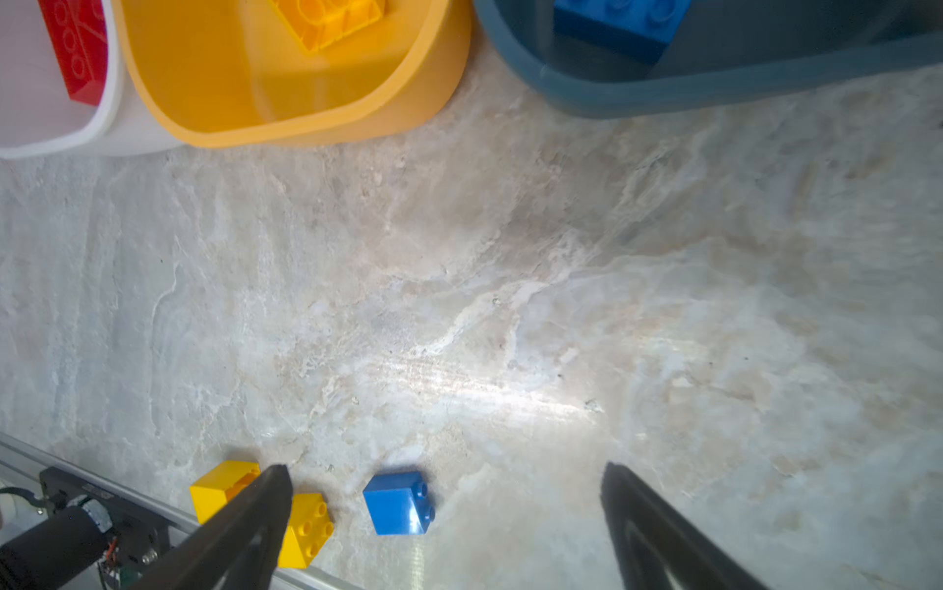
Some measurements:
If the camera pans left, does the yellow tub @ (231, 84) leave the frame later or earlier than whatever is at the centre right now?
Later
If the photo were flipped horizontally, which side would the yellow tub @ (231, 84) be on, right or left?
Right
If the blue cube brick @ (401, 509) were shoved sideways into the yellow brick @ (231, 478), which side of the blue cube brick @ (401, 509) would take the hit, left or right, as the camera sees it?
Left
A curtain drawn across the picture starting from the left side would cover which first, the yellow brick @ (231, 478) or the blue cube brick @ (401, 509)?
The yellow brick
